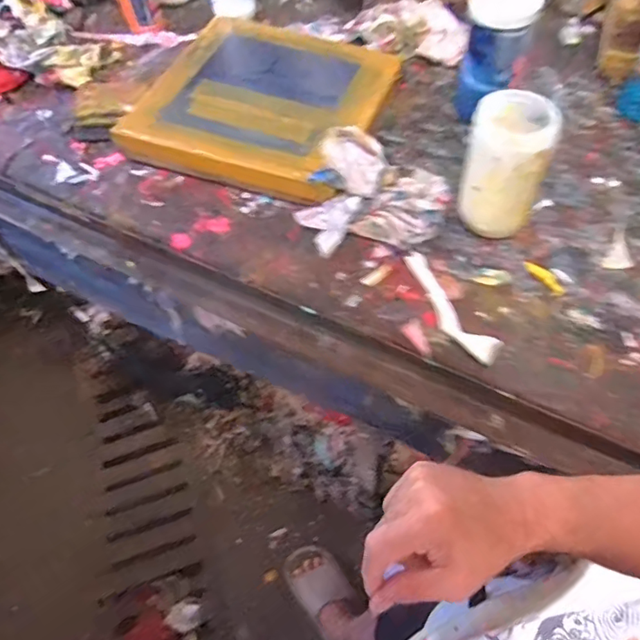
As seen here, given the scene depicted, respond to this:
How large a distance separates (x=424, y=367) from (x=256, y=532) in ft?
3.50

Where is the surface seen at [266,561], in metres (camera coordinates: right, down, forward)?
(-0.131, 0.643, 1.405)

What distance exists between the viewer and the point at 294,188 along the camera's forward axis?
0.71 metres

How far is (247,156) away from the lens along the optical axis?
0.72m

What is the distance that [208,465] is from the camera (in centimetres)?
154.9

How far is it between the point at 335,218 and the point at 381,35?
0.42 m

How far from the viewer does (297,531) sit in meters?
1.45

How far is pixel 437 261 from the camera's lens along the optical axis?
657 millimetres

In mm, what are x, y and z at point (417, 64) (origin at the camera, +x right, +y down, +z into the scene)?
(179, -456, 898)

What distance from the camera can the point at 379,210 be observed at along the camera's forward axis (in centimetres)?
67.6

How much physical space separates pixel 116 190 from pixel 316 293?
348 millimetres

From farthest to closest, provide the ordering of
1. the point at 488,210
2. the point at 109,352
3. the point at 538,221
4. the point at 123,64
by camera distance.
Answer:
the point at 109,352
the point at 123,64
the point at 538,221
the point at 488,210

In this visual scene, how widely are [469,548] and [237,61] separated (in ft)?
2.82

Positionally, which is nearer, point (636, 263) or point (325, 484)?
point (636, 263)

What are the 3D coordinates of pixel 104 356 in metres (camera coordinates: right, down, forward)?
(-0.661, 0.115, 1.733)

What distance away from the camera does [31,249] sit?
94.2cm

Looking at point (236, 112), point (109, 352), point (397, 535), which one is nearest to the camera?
point (397, 535)

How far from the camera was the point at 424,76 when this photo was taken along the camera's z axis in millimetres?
879

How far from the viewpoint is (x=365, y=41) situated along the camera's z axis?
2.979 ft

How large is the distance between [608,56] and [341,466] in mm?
1138

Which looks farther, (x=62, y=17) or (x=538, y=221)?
(x=62, y=17)

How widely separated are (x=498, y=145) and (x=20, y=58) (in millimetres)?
805

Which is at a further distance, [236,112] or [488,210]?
[236,112]
